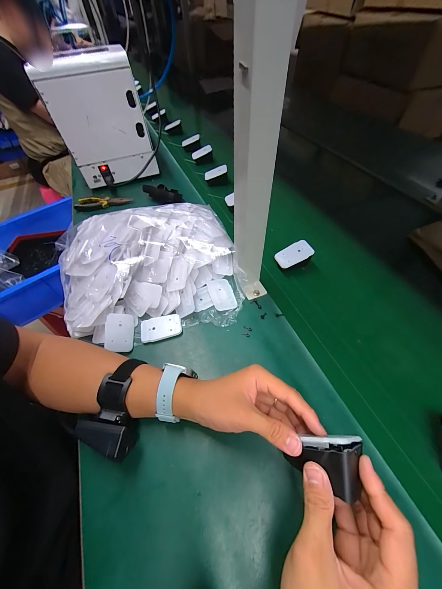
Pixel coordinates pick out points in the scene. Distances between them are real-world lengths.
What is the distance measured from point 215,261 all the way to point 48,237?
2.740 feet

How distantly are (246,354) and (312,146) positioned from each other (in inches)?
46.39

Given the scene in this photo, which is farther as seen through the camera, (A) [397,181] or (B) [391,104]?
(B) [391,104]

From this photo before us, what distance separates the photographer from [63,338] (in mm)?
330

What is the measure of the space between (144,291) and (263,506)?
1.144ft

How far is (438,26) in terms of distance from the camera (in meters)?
0.89

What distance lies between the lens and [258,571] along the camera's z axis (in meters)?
0.23

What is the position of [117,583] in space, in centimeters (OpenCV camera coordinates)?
(-10.5, 29.2, 23.1)

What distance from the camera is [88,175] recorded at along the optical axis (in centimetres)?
66.0

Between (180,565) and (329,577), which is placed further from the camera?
(180,565)

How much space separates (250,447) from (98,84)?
0.80 meters

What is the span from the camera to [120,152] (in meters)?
0.65

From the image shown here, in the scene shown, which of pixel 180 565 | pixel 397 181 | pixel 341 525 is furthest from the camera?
pixel 397 181

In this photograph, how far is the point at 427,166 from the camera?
819 mm

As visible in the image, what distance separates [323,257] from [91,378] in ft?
1.52

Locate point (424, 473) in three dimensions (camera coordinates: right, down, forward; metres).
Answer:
(0.241, 0.213, 0.272)

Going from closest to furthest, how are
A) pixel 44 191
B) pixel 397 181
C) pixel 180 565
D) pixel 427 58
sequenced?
pixel 180 565 → pixel 397 181 → pixel 427 58 → pixel 44 191

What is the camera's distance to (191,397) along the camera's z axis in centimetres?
26.0

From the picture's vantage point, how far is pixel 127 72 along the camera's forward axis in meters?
0.54

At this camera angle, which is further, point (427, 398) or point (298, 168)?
point (298, 168)

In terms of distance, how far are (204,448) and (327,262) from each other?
402 millimetres

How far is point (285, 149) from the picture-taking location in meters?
1.17

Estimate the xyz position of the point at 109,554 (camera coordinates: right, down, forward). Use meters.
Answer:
(-0.119, 0.276, 0.242)
